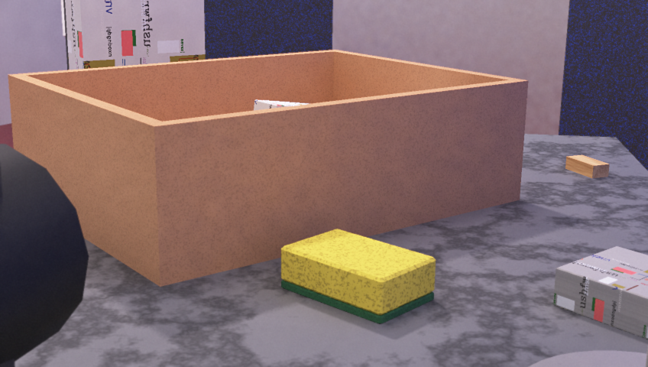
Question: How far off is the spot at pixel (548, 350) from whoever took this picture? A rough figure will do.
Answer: 56 cm

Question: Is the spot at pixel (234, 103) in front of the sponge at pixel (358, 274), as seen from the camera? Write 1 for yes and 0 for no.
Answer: 0

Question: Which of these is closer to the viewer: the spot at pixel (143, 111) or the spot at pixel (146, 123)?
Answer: The spot at pixel (146, 123)

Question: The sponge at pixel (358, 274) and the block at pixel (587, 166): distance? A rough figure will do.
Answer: 48 cm

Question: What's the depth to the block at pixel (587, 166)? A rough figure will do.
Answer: 99 cm

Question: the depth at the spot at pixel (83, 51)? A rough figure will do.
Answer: 107 cm

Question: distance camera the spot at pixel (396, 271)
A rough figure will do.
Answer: 60 cm

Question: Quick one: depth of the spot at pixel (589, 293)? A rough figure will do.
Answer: 61 cm

